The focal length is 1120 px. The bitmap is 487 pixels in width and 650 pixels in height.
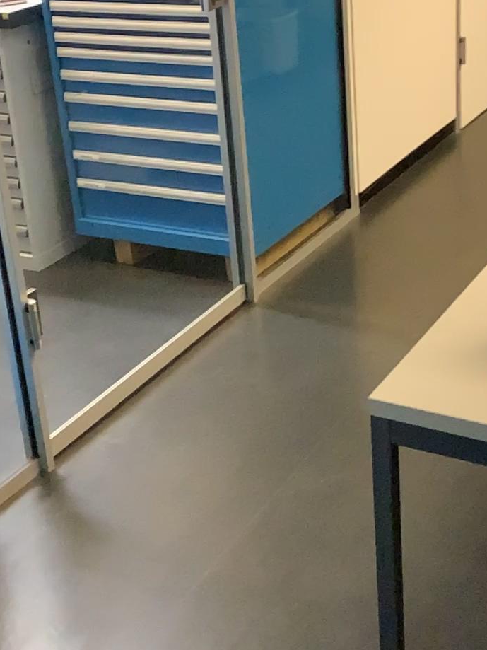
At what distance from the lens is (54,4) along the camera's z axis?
3.62 meters

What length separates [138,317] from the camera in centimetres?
351

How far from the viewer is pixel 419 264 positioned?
3.71 m

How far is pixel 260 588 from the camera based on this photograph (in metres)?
2.31

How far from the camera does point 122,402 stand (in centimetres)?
304

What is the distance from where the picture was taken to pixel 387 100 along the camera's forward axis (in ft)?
14.0

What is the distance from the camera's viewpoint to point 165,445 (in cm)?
285

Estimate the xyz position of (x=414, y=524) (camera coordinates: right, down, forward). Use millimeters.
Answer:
(362, 421, 2402)

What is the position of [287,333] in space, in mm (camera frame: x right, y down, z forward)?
(129, 25, 3342)

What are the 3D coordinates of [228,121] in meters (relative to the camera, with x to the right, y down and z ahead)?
(-0.04, -0.61, 3.33)

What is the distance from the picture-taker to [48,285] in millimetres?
3788

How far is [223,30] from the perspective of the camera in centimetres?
320
